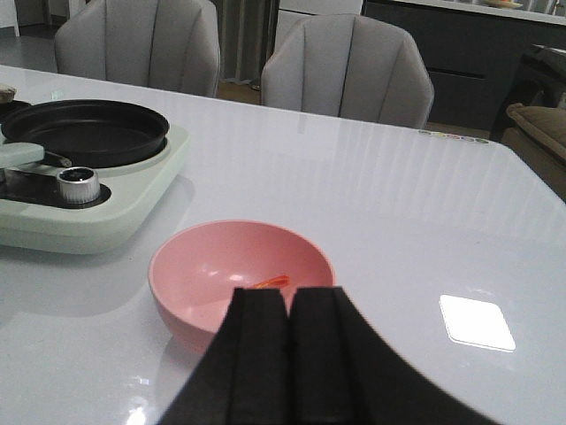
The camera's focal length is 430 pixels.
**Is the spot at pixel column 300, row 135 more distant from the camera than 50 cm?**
Yes.

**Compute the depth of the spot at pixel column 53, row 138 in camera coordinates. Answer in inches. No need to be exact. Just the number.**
19

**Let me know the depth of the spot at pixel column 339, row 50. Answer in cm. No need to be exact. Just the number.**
127

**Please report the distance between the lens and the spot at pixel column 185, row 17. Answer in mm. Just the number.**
1271

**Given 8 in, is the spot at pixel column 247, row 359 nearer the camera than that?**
Yes.

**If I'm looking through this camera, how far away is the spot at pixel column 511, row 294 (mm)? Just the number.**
425

